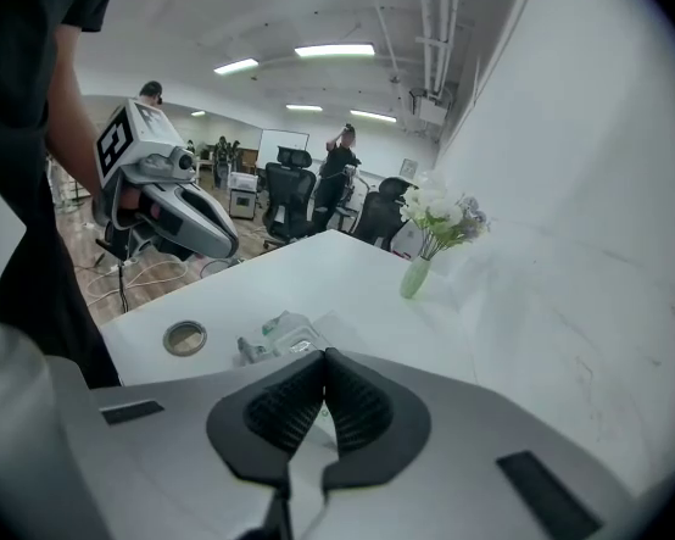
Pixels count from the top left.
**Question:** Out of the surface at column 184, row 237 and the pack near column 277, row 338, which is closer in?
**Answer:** surface at column 184, row 237

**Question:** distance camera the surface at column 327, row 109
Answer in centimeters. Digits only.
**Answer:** 417.7

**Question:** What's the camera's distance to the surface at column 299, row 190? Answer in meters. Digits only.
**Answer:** 1.605

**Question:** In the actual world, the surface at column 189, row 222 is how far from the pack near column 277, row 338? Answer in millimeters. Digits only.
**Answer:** 188

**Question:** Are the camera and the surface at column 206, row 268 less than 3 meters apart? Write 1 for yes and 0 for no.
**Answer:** 1

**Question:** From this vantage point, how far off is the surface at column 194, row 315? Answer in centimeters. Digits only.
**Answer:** 27.6

